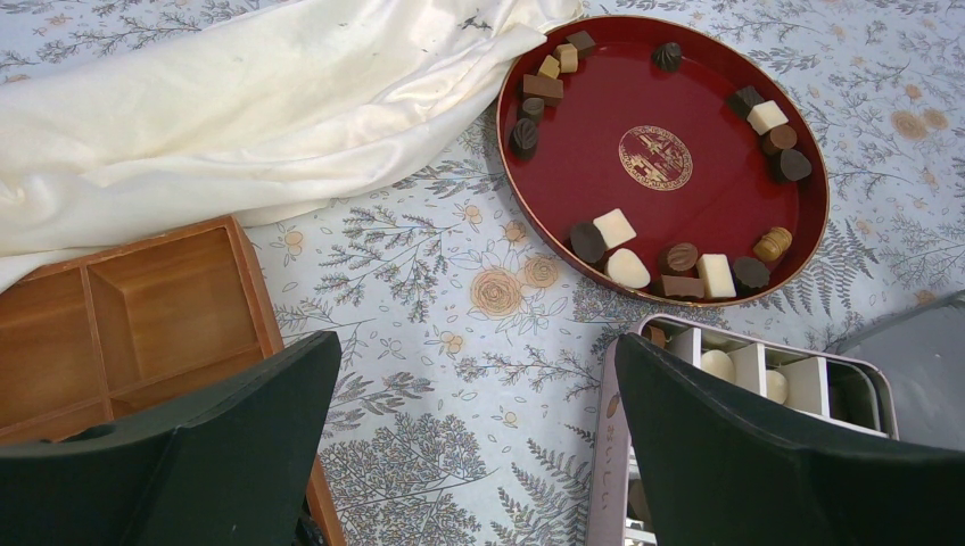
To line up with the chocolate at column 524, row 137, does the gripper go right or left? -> Right.
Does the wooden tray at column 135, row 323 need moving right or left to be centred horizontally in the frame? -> Right.
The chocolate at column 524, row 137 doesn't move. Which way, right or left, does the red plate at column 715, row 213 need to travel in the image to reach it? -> Left.
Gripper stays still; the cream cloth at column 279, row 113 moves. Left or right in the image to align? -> Right.
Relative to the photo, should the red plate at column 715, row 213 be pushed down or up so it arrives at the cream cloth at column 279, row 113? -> Up.
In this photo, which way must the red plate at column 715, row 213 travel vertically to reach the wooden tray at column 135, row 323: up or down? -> Down.
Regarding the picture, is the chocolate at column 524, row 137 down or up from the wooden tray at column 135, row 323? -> Up.
